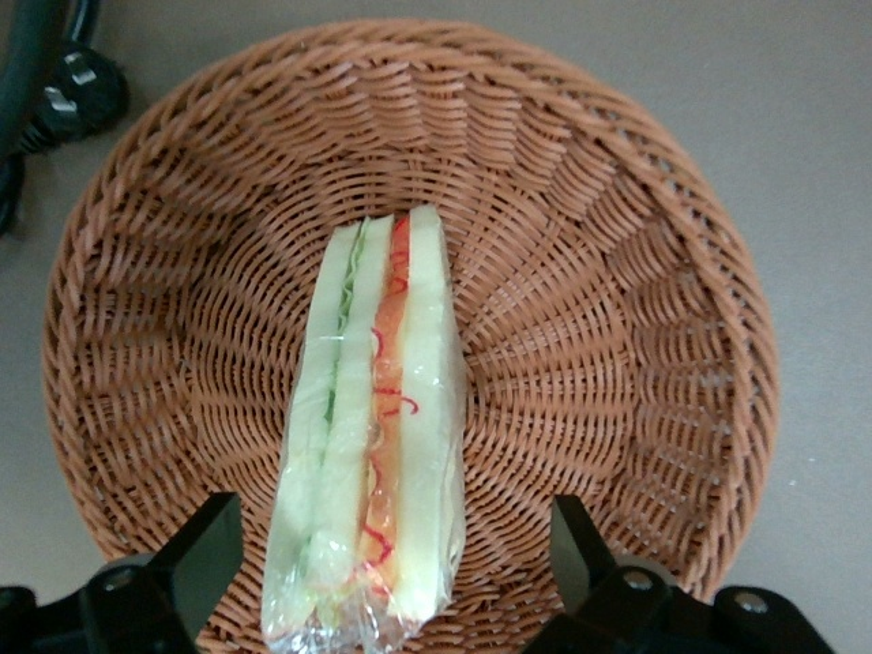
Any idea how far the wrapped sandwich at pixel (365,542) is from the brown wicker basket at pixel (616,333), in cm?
14.3

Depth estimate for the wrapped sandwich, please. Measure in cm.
14.6

